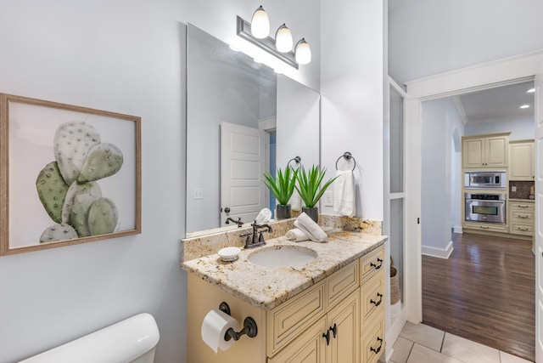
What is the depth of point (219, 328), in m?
0.891
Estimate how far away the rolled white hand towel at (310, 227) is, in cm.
156.8
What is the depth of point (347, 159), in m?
1.908
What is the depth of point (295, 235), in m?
1.562
